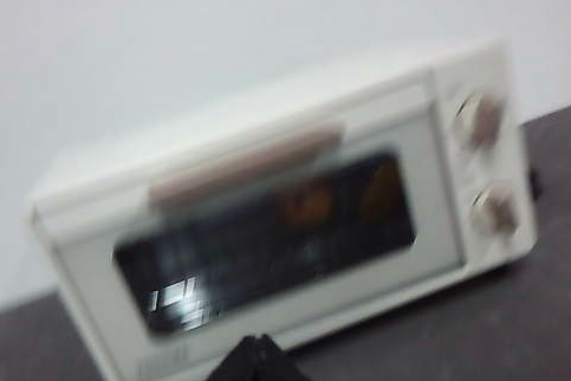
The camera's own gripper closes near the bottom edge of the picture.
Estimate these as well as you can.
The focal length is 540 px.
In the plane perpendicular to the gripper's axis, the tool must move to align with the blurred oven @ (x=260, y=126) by 0.2 cm to the right and 1.9 cm up.
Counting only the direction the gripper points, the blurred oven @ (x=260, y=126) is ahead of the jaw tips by 26.1 cm.
